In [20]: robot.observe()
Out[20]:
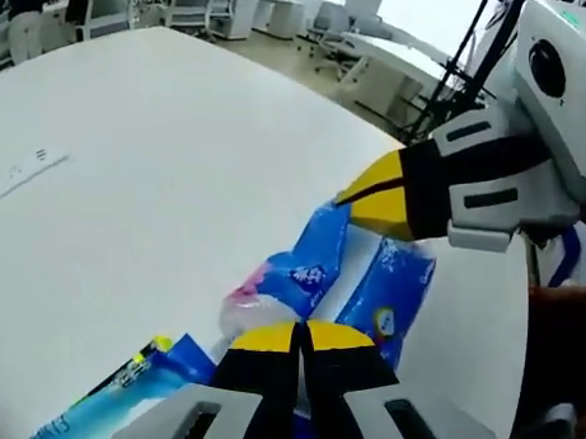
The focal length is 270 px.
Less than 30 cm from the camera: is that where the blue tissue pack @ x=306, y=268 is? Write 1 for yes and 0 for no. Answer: 1
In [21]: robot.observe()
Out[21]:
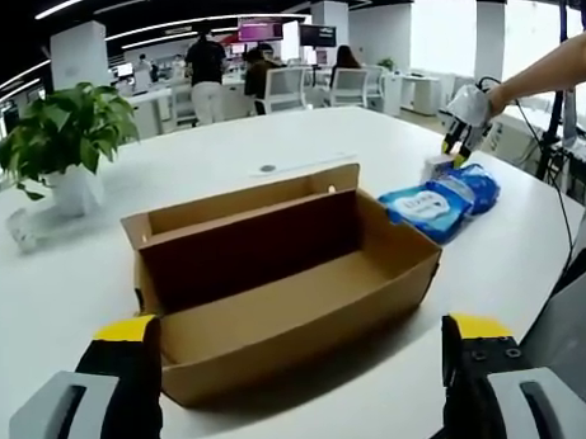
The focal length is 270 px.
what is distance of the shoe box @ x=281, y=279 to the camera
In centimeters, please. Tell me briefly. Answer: The camera is 34.1 cm from the shoe box @ x=281, y=279.
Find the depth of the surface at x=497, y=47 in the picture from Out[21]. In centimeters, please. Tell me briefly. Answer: About 295.5 cm.
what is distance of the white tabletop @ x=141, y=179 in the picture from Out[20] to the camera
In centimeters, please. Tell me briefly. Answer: 23.7 cm or so.
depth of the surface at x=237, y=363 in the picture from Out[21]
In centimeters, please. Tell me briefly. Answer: It's 17.7 cm away.
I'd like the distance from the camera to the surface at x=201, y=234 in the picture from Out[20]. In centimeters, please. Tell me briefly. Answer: 21.9 cm, roughly.
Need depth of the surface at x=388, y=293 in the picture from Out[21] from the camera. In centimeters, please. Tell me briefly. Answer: 22.1 cm or so.
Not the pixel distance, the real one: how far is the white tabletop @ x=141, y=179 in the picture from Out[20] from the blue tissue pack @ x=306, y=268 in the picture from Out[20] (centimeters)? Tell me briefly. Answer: They're about 20.0 cm apart.
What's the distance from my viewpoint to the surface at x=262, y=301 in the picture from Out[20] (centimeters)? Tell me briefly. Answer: Maybe 12.7 cm.
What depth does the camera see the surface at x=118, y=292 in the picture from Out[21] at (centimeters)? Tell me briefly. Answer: About 31.8 cm.
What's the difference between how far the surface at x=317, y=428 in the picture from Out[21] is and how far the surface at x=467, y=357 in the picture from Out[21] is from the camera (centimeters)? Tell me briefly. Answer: by 11.6 cm
